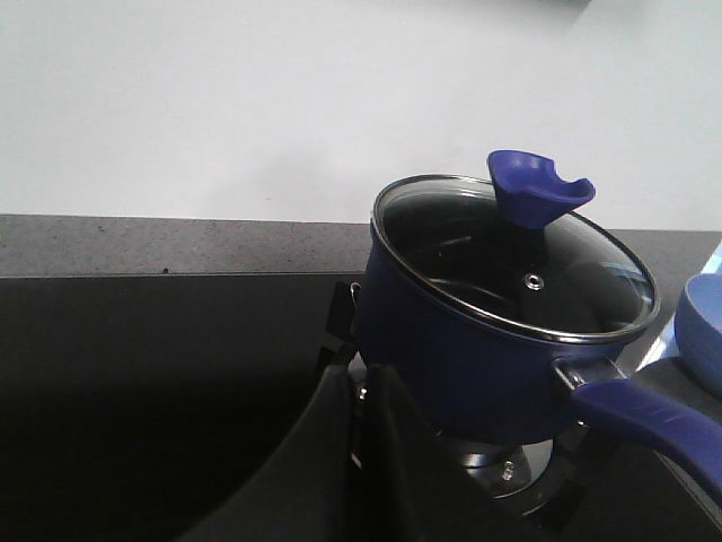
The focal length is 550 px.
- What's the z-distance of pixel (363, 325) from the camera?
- Around 34.8 cm.
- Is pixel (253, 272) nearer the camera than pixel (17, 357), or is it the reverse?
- Pixel (17, 357).
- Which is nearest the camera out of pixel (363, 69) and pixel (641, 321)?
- Pixel (641, 321).
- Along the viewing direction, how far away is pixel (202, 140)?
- Around 51.7 cm.
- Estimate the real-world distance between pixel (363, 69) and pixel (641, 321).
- Around 34.4 cm.
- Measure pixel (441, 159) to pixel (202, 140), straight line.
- Around 25.2 cm.
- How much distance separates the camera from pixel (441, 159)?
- Around 60.7 cm.
